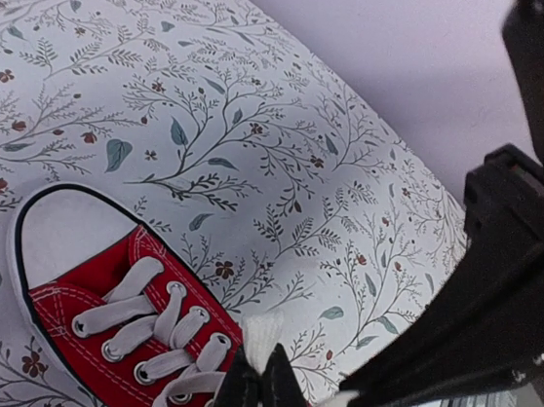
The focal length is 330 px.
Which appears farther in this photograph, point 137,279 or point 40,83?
point 40,83

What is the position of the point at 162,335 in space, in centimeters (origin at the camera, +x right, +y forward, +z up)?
(-4.6, 12.8, -5.6)

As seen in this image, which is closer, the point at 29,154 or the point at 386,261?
the point at 29,154

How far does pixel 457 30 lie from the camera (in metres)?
0.446

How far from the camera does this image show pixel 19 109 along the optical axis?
0.190 meters

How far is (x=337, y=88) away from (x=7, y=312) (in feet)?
1.709

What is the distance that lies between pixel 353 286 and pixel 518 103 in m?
0.454

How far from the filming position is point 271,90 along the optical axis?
0.391 metres

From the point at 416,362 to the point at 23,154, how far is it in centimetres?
24.1

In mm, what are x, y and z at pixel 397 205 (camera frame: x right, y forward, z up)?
(158, 399, -4)

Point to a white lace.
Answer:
(264,341)

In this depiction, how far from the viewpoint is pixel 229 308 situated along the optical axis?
0.206 m

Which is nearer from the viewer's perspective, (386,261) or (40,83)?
(40,83)

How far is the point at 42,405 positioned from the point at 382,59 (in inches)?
24.96

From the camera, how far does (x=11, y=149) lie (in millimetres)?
173

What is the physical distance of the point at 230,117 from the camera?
1.039 ft

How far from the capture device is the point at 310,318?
0.235 meters

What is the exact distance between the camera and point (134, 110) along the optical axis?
0.253 metres
